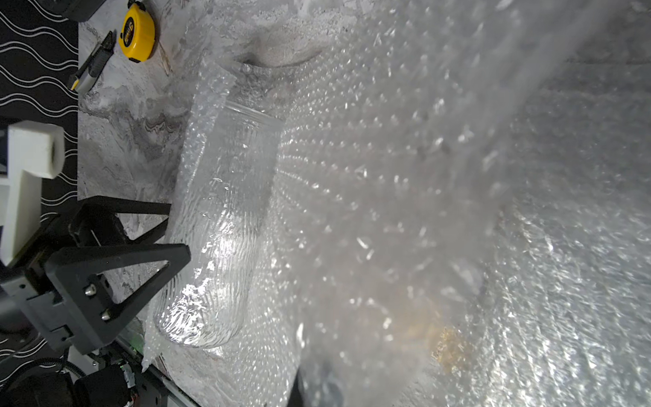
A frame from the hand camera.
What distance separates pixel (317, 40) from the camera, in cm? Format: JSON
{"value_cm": 25.8}

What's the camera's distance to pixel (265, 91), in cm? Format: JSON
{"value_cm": 28.9}

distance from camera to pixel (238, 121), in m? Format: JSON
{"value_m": 0.282}

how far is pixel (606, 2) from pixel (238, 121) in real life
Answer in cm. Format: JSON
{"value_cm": 26.7}

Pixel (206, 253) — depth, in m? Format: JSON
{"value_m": 0.245}

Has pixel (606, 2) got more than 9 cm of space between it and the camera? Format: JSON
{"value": true}

